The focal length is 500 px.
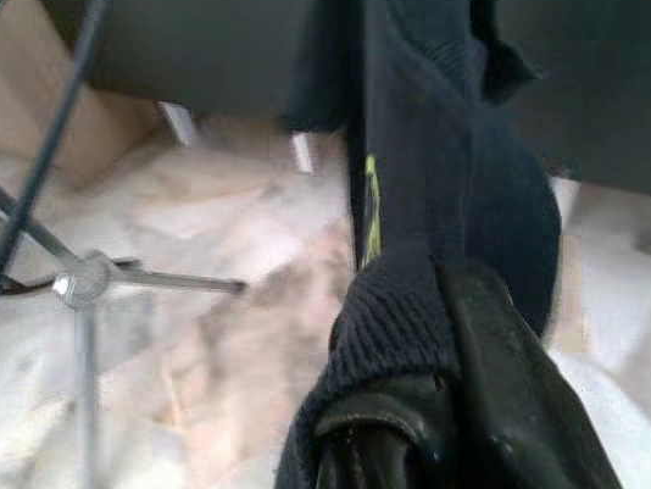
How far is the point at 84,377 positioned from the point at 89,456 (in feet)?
0.444

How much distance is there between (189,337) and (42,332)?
0.329 metres

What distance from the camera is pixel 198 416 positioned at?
848 mm

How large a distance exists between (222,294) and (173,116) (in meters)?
0.569

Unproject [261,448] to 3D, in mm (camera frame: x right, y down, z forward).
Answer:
(-102, 328, 792)

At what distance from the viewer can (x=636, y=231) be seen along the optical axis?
942 mm

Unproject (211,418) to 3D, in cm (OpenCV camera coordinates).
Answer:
(-19.2, 29.6, 84.0)

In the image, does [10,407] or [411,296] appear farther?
[10,407]

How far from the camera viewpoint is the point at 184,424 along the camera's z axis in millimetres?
843

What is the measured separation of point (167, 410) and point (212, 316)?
0.195 meters

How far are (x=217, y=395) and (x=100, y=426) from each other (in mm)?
208

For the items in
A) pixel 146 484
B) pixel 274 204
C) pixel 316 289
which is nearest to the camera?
pixel 146 484

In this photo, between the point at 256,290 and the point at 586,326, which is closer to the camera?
the point at 586,326

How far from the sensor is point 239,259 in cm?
107.2

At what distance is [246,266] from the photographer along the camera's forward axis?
1055mm

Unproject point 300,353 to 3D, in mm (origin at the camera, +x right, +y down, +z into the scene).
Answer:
(-44, 197, 894)

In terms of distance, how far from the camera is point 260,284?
1.015 metres

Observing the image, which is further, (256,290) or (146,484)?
(256,290)

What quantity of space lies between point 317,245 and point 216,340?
28.7 centimetres

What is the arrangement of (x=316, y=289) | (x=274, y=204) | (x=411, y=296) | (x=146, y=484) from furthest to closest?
1. (x=274, y=204)
2. (x=316, y=289)
3. (x=146, y=484)
4. (x=411, y=296)

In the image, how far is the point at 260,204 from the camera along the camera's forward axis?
3.876 feet

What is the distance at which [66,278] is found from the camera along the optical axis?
2.171ft

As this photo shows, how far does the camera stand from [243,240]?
43.56 inches
